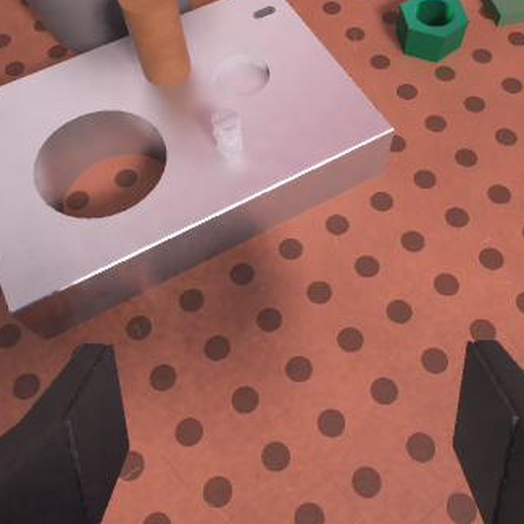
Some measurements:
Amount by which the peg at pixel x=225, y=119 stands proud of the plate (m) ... 0.013
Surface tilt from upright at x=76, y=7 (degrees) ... 4
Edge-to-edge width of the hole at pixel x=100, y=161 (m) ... 0.045
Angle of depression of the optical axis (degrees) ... 63
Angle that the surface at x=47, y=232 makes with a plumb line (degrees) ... 90
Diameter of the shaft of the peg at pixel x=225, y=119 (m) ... 0.009
